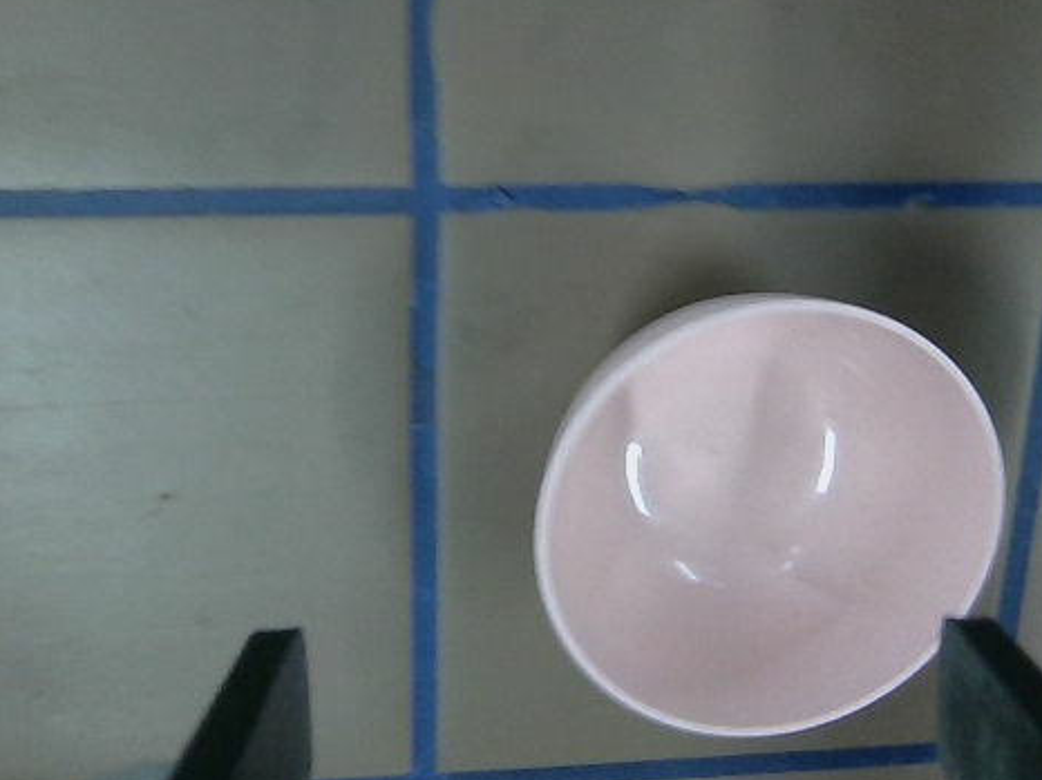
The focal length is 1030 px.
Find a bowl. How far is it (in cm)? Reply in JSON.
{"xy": [774, 488], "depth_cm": 39.1}
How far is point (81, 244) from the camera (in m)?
0.350
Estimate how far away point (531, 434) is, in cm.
38.3
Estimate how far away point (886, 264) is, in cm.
37.9
